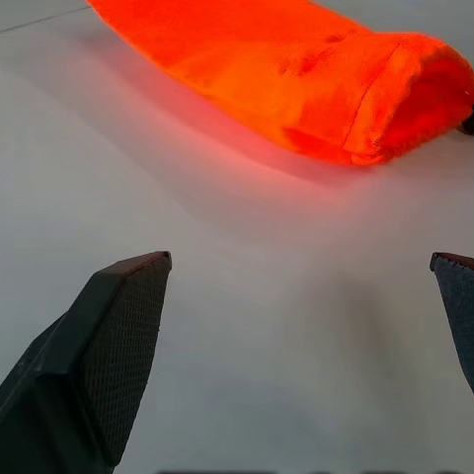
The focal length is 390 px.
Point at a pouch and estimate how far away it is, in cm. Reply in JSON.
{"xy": [296, 69], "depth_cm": 15.7}
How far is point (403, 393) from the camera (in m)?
0.116
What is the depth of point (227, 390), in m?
0.112
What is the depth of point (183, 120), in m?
0.212
